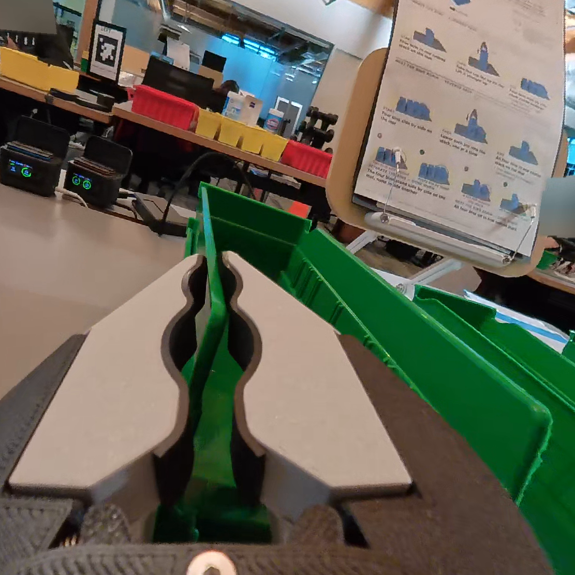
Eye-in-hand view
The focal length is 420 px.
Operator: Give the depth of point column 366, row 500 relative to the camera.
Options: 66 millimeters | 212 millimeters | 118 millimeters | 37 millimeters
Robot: 66 millimeters
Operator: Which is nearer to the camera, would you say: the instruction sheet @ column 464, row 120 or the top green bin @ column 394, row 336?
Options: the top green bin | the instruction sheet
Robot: the top green bin
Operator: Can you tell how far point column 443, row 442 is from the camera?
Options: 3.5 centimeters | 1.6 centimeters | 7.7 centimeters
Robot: 7.7 centimeters
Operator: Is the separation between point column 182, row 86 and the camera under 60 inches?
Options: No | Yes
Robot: No
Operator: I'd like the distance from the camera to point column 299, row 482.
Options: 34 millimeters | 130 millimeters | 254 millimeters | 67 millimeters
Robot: 67 millimeters
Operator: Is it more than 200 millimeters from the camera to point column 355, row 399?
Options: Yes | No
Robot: No
